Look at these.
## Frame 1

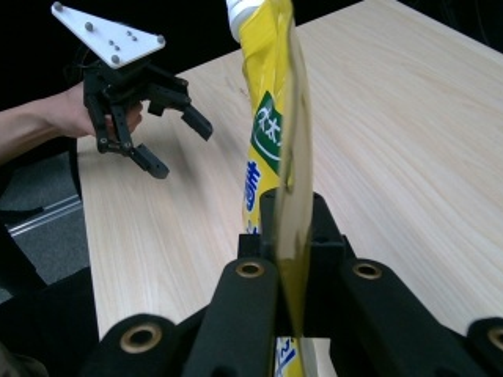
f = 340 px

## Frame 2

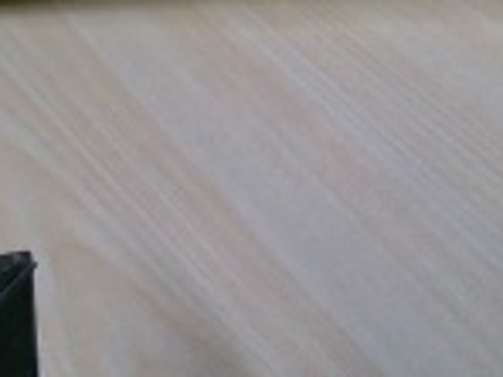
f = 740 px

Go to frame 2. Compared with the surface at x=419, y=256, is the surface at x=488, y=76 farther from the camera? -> Yes
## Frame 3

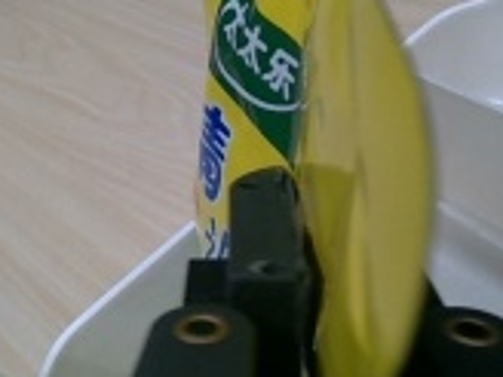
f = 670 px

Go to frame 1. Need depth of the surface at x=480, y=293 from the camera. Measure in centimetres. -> 29
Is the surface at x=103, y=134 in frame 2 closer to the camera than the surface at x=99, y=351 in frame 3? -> Yes
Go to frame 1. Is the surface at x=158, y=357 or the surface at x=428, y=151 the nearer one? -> surface at x=158, y=357
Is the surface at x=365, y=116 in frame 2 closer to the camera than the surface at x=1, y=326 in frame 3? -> Yes
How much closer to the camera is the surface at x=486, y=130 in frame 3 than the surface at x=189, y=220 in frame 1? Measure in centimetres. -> 17
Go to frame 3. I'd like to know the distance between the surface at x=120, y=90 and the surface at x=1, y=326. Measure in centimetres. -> 15
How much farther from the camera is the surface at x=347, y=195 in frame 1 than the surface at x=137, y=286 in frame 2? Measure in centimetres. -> 21
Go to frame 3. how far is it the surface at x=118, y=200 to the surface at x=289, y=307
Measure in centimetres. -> 26
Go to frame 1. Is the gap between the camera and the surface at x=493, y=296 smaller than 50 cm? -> Yes
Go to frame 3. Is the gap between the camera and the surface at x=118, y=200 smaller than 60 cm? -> Yes
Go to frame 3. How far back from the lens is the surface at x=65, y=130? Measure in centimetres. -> 38
